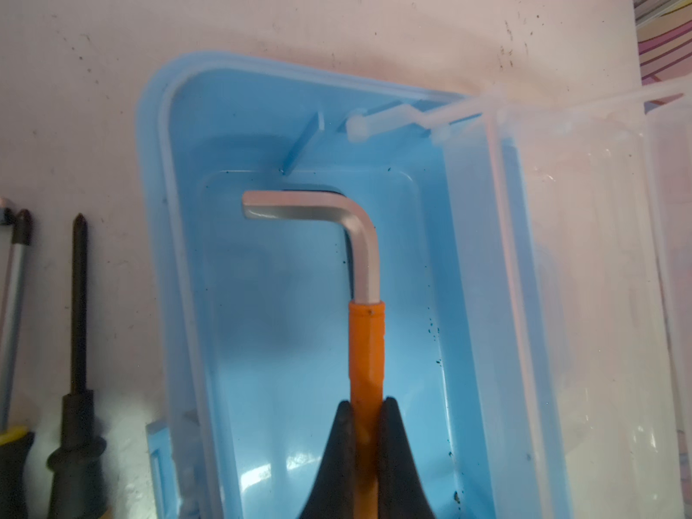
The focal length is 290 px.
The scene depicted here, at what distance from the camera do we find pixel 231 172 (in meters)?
0.148

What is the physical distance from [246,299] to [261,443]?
6.6 cm

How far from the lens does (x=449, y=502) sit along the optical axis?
0.197 meters

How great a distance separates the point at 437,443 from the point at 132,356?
184 mm

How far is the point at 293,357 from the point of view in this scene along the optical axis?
15.6cm

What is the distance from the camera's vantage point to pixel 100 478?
0.116 m

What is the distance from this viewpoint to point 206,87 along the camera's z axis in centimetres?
8.7

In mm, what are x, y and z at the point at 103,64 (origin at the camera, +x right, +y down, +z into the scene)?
(-107, -81, 132)

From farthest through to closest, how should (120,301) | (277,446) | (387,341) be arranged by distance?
(387,341) > (277,446) > (120,301)

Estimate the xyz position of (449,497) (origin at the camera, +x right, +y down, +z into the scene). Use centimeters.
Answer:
(7.1, 15.2, 19.7)

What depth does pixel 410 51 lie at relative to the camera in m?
0.211

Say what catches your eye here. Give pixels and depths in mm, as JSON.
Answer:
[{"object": "orange-sleeved hex key", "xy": [367, 346], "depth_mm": 87}, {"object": "box", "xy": [282, 359], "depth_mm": 153}]

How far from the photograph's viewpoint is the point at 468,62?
0.238 meters

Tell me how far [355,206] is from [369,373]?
1.87 inches

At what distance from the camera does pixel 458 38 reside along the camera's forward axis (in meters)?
0.234

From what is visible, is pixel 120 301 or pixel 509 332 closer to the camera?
pixel 509 332

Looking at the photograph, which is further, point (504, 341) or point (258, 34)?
point (258, 34)

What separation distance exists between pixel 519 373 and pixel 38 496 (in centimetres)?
18.1
